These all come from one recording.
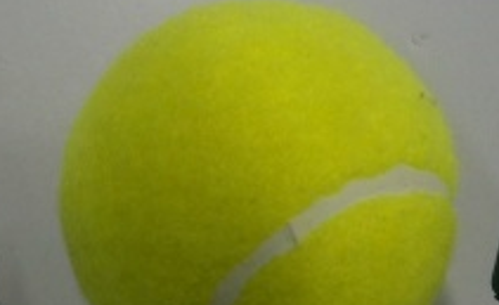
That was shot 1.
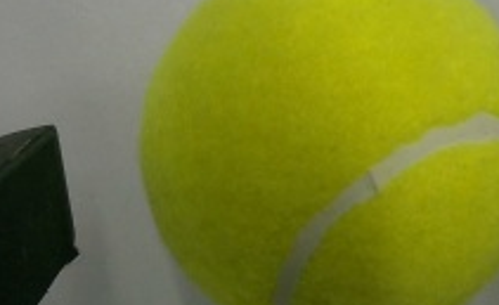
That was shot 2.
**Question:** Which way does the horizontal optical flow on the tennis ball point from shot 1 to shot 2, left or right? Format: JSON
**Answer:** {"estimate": "right"}

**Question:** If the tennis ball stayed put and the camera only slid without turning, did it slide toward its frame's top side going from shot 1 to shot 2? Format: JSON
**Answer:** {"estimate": "no"}

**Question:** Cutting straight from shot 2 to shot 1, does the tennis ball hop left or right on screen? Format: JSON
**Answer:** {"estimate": "left"}

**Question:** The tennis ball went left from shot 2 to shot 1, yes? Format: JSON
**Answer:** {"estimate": "yes"}

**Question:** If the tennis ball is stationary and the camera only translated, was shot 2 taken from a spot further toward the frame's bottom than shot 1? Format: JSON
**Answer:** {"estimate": "yes"}

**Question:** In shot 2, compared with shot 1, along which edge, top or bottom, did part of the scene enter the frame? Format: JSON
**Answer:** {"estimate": "bottom"}

